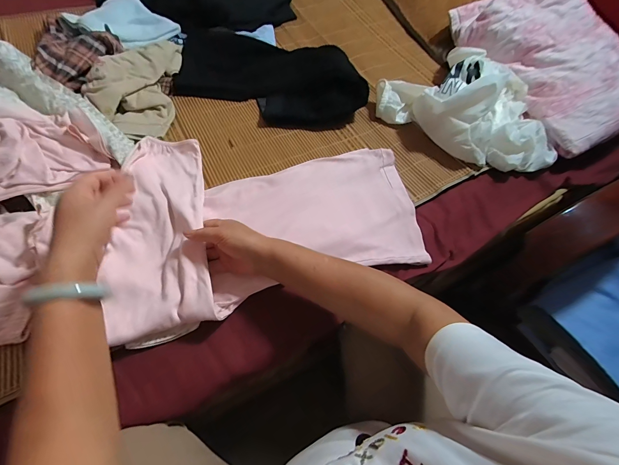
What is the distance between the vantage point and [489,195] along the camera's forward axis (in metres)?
0.59

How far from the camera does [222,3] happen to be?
83.2cm

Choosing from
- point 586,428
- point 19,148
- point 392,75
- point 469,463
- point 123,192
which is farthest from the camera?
point 392,75

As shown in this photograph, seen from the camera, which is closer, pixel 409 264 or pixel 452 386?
pixel 452 386

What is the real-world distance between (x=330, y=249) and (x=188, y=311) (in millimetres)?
239

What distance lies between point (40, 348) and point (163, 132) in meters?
0.48

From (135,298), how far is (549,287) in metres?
0.71

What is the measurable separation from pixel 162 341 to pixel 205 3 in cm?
87.9

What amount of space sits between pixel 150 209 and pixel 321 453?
0.44 meters

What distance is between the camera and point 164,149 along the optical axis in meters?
0.59

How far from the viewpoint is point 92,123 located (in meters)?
0.55

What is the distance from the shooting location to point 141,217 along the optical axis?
49.1cm

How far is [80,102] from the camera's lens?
0.58m

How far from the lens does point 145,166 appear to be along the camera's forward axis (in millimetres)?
553

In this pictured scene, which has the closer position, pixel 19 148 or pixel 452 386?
pixel 452 386

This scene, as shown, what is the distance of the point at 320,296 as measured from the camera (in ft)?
1.33

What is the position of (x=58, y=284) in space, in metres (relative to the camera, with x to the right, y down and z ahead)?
(-0.247, 0.051, 0.288)

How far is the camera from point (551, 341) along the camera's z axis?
0.54m

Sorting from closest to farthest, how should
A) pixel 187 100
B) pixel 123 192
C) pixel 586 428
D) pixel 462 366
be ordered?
pixel 586 428 < pixel 462 366 < pixel 123 192 < pixel 187 100

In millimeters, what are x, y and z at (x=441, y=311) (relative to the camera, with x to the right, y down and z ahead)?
(162, 98, 360)

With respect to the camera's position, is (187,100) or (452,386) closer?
(452,386)

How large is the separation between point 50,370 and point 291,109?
609 mm

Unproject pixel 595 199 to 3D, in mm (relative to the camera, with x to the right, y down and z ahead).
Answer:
(463, -53, 474)
